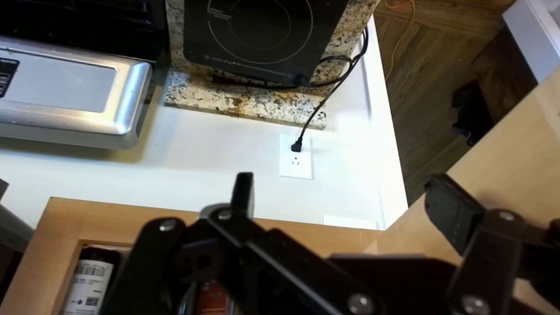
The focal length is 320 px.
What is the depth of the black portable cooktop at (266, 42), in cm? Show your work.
Real size ≈ 30.1 cm
Edges: (184, 42), (328, 42)
Size in pixels = 328 - 184 = 144 px
Distance = focal length · real size / size in pixels = 320 · 30.1 / 144 = 66.9 cm
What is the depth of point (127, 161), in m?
0.70
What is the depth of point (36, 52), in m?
0.61
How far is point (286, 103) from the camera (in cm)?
85.8
